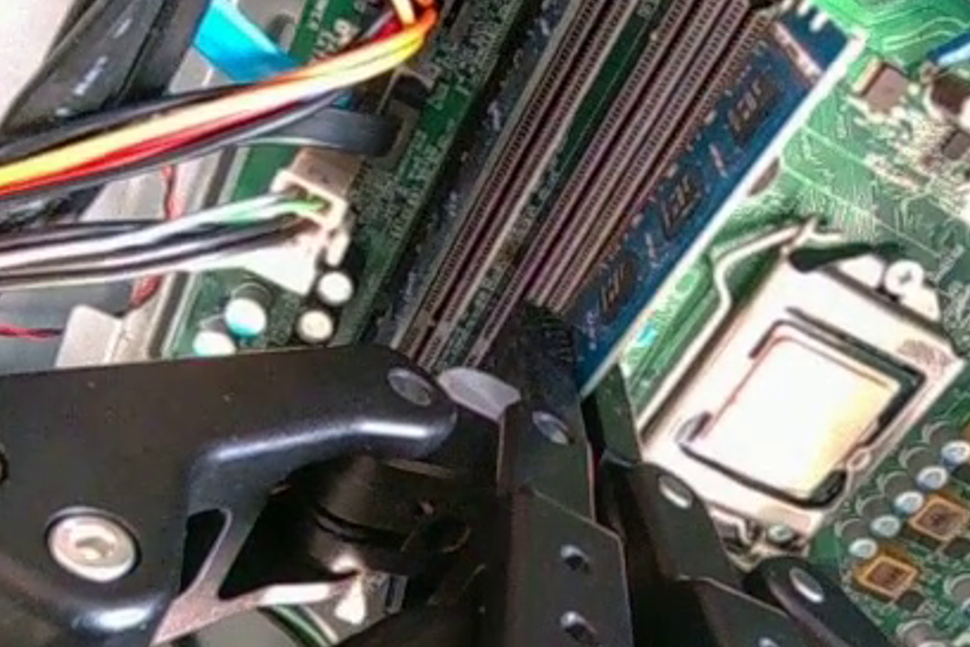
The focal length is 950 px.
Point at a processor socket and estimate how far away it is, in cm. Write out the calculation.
Location: (800, 388)
Edge pixels: (738, 518), (868, 258)
Apparent span = √((868 − 738)² + (518 − 258)²) = 291 px
Actual span ≈ 6.2 cm
Distance from the camera = focal length × actual span ÷ apparent span = 950 × 6.2 ÷ 291 = 20.2 cm
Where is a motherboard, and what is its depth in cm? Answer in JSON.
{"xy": [916, 419], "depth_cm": 19.3}
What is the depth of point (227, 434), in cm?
9.5
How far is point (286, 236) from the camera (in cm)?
14.8
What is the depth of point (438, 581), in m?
0.11
